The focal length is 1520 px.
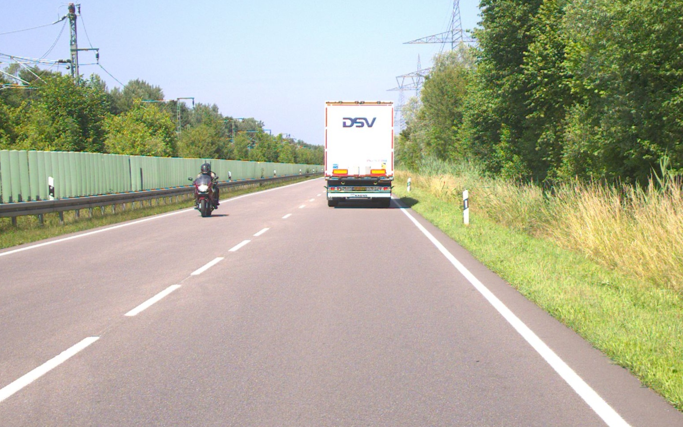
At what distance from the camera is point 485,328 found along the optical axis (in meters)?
14.5

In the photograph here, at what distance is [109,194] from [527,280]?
26.1 m

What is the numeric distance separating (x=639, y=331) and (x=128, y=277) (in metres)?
9.41

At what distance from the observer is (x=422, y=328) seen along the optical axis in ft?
47.7

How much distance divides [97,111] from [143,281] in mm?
39641

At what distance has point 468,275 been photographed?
71.1 ft

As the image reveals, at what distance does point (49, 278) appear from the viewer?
20.7 meters

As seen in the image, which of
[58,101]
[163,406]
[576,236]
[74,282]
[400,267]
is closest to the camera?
[163,406]

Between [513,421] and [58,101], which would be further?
[58,101]

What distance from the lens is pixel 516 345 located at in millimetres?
13238

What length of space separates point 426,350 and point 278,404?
3127 millimetres

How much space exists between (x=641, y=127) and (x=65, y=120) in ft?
88.4

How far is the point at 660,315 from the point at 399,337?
2.96 m

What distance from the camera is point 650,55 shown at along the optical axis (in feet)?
92.2

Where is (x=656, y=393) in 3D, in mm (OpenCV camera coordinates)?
(2161, 1226, 10443)

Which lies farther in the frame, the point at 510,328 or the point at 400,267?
the point at 400,267

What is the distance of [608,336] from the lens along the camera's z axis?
43.6ft

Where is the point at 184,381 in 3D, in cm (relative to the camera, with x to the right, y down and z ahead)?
(-111, 118, 1083)

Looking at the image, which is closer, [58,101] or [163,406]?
[163,406]

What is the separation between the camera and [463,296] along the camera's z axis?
720 inches

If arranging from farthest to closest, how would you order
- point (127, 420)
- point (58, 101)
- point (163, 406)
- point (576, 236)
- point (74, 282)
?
1. point (58, 101)
2. point (576, 236)
3. point (74, 282)
4. point (163, 406)
5. point (127, 420)

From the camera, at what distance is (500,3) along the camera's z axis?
150 ft

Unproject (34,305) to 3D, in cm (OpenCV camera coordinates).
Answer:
(-337, 100, 1679)
